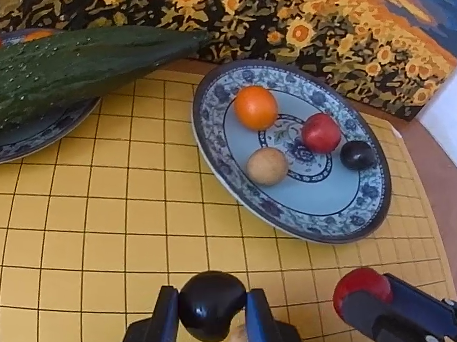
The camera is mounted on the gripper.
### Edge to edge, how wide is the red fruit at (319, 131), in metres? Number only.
0.031

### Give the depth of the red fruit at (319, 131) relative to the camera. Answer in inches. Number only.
8.6

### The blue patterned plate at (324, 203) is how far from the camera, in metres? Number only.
0.219

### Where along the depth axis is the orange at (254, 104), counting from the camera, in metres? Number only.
0.208

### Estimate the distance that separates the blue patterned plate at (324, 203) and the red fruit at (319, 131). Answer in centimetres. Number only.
5.4

